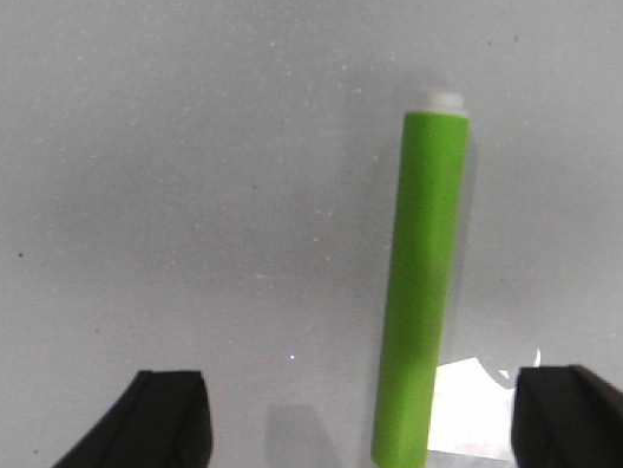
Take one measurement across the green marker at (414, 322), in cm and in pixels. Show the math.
Real size ≈ 1.4 cm
Edge pixels: (385, 320), (441, 325)
Apparent size = √((441 − 385)² + (325 − 320)²) = 56 px
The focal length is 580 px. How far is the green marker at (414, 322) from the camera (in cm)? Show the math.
Depth = focal length × real size ÷ apparent size = 580 × 1.4 ÷ 56 = 14.5 cm
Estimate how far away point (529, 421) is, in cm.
10.3
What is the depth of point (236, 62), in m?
0.150
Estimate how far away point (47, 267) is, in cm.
16.3
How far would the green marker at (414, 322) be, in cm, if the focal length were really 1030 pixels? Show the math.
Depth = focal length × real size ÷ apparent size = 1030 × 1.4 ÷ 56 = 25.8 cm
